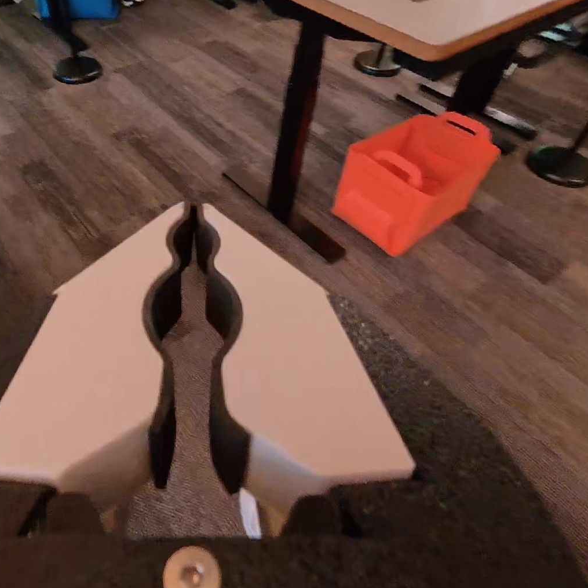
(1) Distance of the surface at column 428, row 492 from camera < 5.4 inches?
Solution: Yep
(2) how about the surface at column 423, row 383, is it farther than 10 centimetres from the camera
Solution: Nope
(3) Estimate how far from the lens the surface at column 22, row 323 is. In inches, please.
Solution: 3.2 inches.
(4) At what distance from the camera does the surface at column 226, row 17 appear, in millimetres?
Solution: Close to 2708 millimetres.
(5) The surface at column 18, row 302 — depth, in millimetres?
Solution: Around 1263 millimetres.
